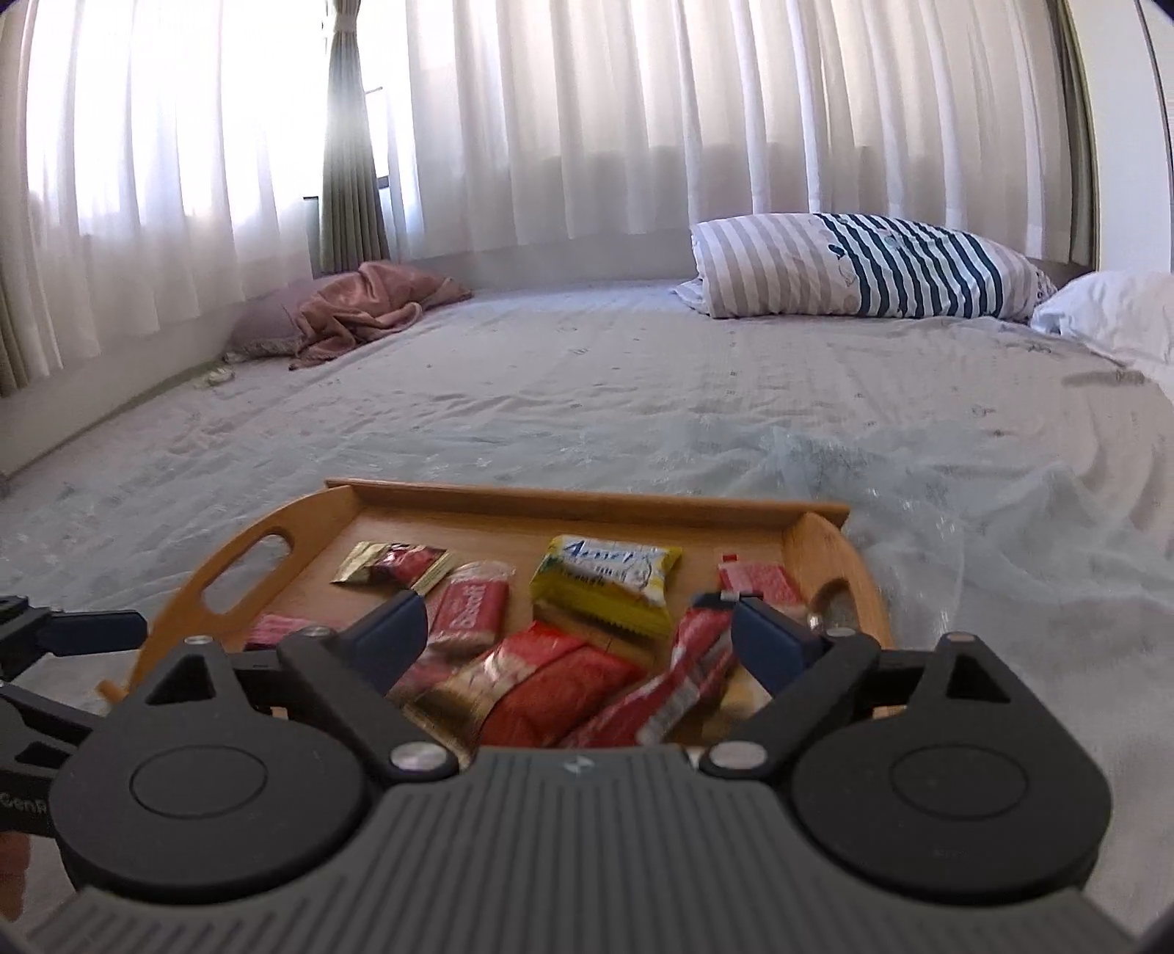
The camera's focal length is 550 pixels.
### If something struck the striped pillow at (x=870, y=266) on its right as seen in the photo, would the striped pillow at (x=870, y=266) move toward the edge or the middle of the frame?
the middle

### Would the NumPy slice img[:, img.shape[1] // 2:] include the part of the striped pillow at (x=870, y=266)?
yes

